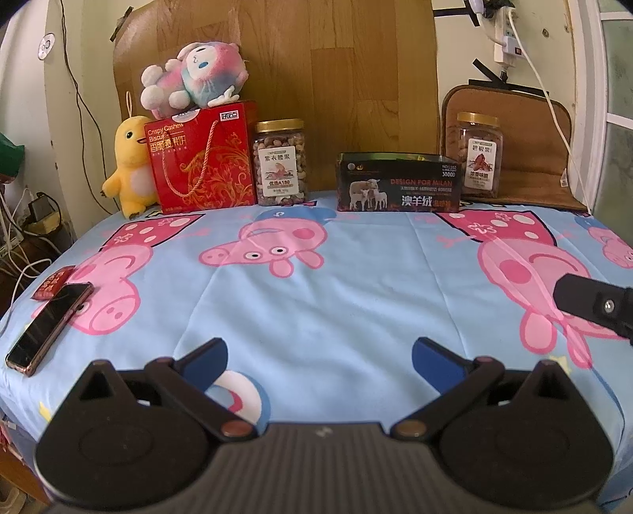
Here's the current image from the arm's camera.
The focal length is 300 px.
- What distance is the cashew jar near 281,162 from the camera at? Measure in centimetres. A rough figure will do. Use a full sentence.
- The range from the camera to the cashew jar near 281,162 is 48 centimetres.
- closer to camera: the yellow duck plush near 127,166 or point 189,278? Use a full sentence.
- The nearer to the camera, of the yellow duck plush near 127,166 and point 189,278, is point 189,278.
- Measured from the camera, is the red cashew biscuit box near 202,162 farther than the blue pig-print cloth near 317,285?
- Yes.
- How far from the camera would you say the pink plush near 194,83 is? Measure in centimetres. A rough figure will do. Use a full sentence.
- The pink plush near 194,83 lies at roughly 42 centimetres from the camera.
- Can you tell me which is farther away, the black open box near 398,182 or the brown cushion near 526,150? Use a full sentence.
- Comparing the black open box near 398,182 with the brown cushion near 526,150, the object at greater depth is the brown cushion.
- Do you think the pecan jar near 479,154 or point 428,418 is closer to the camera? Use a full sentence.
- Between the pecan jar near 479,154 and point 428,418, the one more in the foreground is point 428,418.
